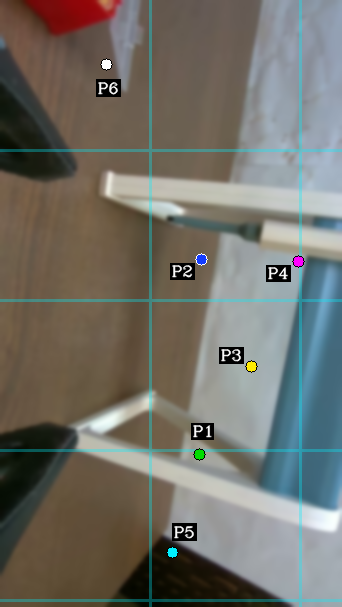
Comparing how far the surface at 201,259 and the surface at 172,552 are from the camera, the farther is the surface at 172,552.
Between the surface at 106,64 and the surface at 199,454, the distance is 26.3 inches.
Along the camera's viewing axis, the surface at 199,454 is 25.7 inches out.
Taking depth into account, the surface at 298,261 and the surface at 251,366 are 8.4 inches apart.
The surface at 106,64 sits 11.9 inches from the camera.
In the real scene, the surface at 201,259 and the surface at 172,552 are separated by 24.8 inches, point to point.
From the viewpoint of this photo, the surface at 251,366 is 23.4 inches away.
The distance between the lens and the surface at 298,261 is 21.9 inches.
